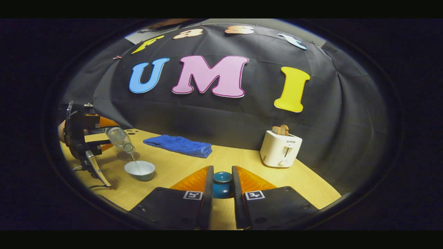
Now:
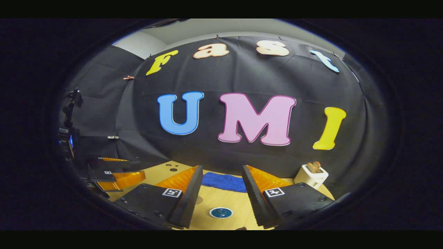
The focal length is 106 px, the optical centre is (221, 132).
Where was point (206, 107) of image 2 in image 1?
[168, 67]
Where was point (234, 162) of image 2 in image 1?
[184, 116]
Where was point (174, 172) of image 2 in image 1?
[131, 135]
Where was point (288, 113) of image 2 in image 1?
[240, 68]
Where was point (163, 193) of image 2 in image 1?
on the gripper
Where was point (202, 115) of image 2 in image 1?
[163, 73]
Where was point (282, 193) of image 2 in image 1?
on the gripper
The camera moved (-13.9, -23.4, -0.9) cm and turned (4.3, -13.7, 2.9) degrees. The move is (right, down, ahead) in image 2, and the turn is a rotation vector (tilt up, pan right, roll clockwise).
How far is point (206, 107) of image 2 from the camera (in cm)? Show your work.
Match in image 1: (168, 67)
Lens distortion: too large to triangulate
Depth by eye ≈ 52.1 cm
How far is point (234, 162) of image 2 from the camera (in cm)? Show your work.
Match in image 1: (184, 116)
Lens distortion: too large to triangulate
Depth by eye ≈ 55.5 cm
